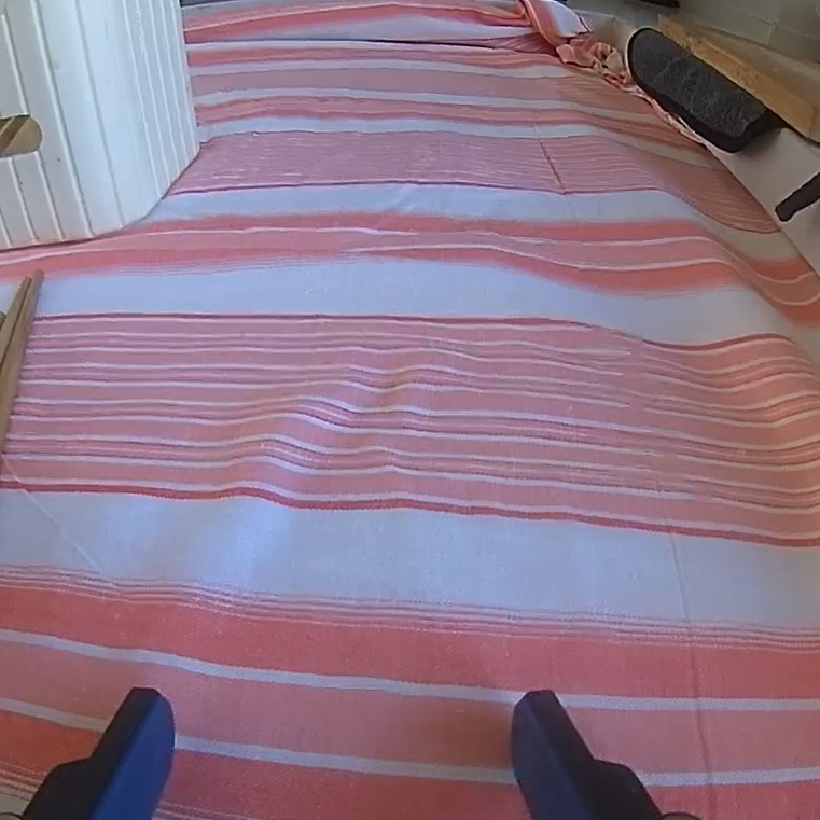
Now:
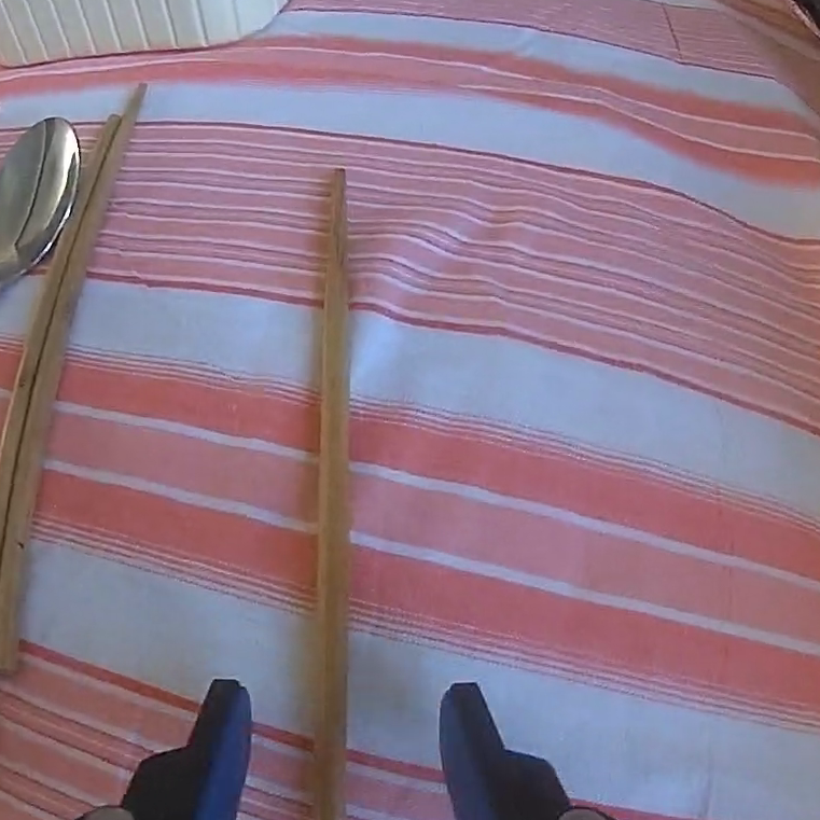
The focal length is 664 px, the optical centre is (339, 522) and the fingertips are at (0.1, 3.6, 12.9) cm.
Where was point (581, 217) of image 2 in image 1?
[478, 366]
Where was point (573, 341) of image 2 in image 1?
[484, 500]
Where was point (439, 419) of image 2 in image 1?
[342, 609]
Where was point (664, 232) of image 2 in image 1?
[568, 366]
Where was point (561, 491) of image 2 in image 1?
[493, 669]
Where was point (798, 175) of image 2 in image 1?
[698, 279]
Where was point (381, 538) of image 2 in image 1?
[290, 750]
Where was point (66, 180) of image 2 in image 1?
out of view
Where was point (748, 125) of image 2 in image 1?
[639, 241]
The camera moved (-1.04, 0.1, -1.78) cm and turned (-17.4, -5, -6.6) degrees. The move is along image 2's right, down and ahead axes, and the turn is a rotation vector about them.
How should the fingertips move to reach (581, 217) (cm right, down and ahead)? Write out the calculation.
Same point in image 1: (478, 366)
Lens distortion: too large to triangulate
Depth by eye ≈ 18.2 cm
Right of the camera ≈ 7.6 cm
Down from the camera ≈ -9.5 cm
Offset = (right, down, depth) - fingertips = (7.6, -9.5, 18.2) - (0.1, 3.6, 12.9) = (7.5, -13.1, 5.3) cm
Between the fingers? no
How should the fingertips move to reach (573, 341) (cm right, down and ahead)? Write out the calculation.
Same point in image 1: (484, 500)
Lens distortion: too large to triangulate
Depth by eye ≈ 16.4 cm
Right of the camera ≈ 6.2 cm
Down from the camera ≈ -4.8 cm
Offset = (right, down, depth) - fingertips = (6.2, -4.8, 16.4) - (0.1, 3.6, 12.9) = (6.1, -8.4, 3.5) cm
Between the fingers? no
